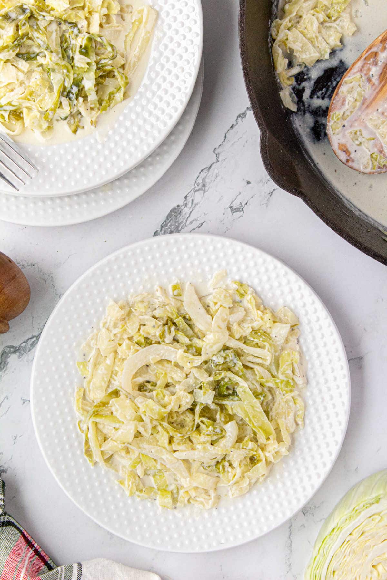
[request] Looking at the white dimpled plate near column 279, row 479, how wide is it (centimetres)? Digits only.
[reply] 23.5
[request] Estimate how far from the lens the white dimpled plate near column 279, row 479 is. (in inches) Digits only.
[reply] 21.4
